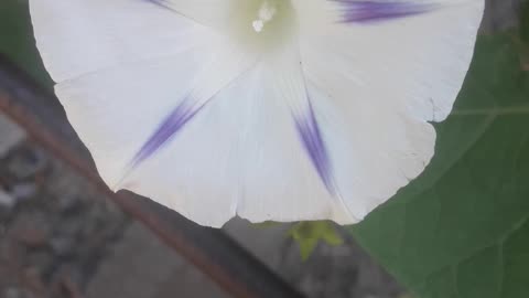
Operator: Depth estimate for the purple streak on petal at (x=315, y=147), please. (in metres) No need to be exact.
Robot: 0.18 m
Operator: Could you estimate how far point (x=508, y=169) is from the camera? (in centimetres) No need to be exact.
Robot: 20 cm
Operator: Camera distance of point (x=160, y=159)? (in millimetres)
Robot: 180 mm
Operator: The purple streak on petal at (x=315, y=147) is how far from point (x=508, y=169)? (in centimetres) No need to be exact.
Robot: 4 cm
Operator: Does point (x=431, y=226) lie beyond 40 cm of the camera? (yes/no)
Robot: No
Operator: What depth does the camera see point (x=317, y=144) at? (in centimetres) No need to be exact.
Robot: 18 cm
